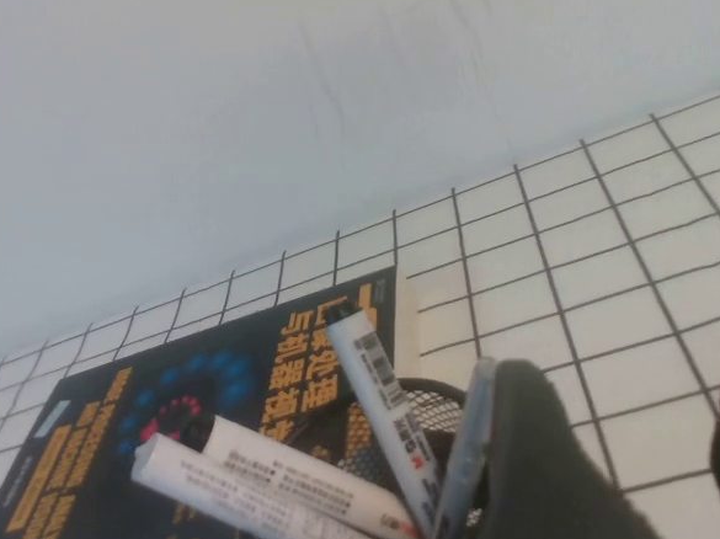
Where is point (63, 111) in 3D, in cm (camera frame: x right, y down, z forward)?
(-21.9, -11.7, 55.0)

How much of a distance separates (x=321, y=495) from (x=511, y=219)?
296 mm

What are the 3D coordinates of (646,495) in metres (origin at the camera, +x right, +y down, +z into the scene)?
(0.115, 0.091, 0.304)

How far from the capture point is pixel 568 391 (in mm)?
364

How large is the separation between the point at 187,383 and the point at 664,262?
28.6cm

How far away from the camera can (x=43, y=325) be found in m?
0.676

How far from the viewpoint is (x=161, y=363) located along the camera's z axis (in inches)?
19.46

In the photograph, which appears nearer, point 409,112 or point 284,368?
point 284,368

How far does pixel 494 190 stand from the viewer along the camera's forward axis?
0.540 metres

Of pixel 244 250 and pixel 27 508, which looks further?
pixel 244 250

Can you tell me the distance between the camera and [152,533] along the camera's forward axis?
37.0 cm

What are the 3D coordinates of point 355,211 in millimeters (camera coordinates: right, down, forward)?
(-4, -47, 589)

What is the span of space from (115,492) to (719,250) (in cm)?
34.8

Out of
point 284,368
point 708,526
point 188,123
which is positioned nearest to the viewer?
point 708,526

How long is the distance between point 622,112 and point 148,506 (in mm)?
397

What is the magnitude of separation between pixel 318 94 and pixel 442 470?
0.340m

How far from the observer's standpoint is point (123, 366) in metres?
0.515

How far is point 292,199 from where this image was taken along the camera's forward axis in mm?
587

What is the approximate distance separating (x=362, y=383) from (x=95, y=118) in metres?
0.389

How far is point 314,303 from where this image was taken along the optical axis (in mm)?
470

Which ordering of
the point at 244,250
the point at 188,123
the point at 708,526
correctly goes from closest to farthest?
1. the point at 708,526
2. the point at 188,123
3. the point at 244,250

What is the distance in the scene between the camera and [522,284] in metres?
0.443

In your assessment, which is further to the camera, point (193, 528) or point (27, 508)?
point (27, 508)
